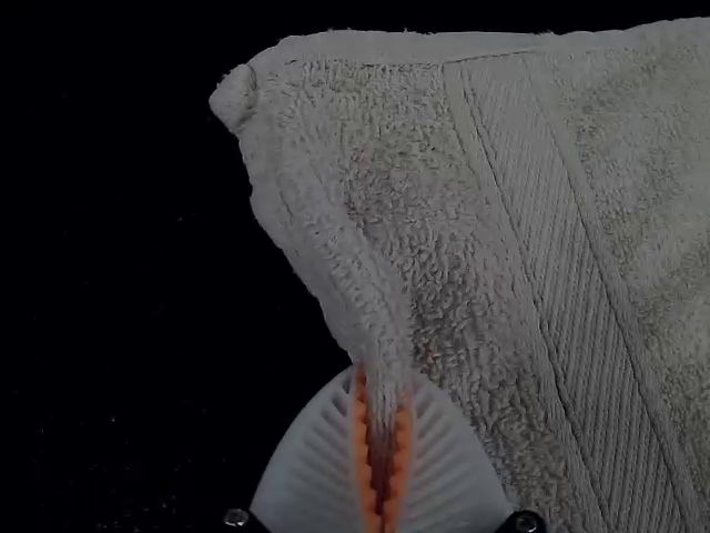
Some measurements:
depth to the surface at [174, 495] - 4 inches.
